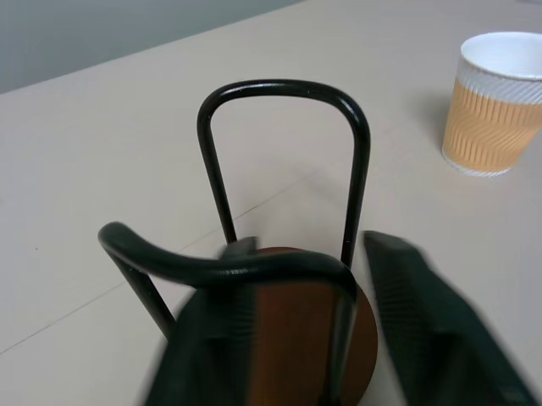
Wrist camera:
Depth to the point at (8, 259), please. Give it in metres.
approx. 0.248 metres
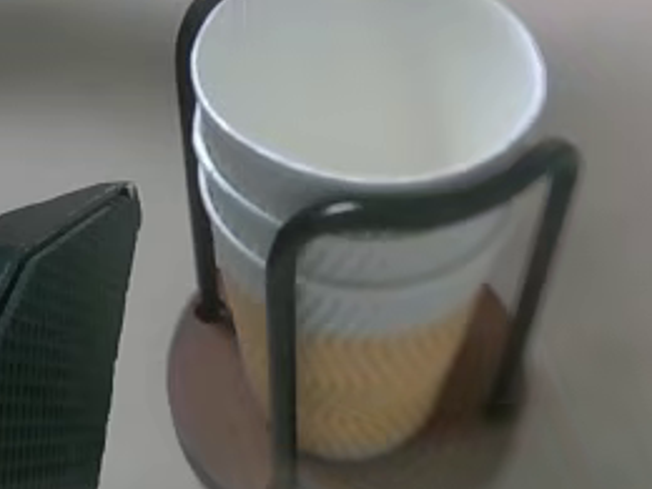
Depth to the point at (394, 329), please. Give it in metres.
approx. 0.221 metres
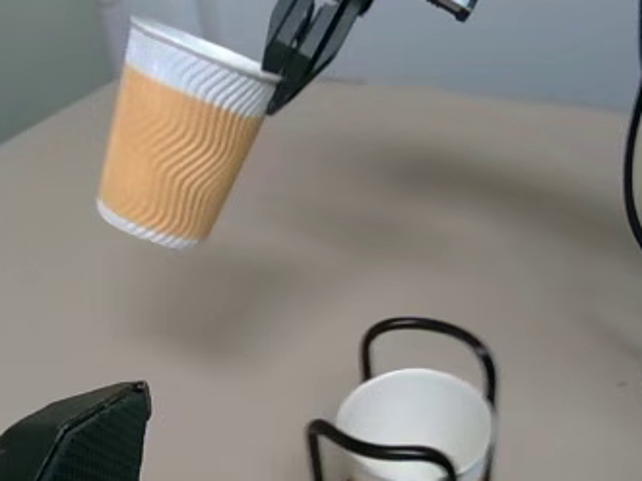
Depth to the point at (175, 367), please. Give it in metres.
approx. 0.509 metres
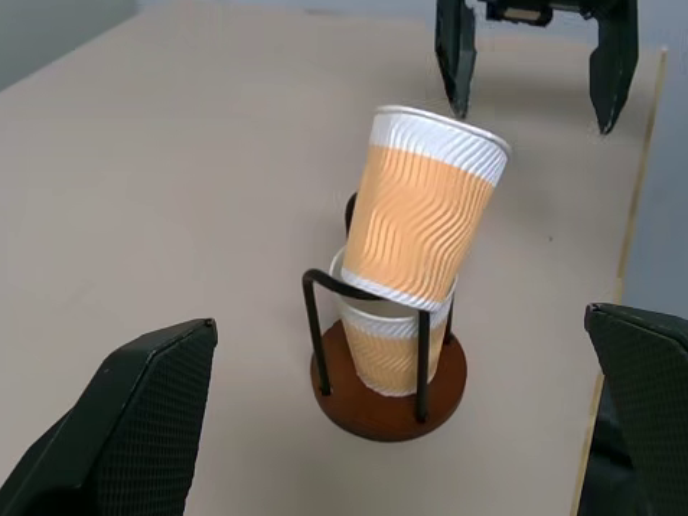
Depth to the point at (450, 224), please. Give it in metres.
approx. 0.270 metres
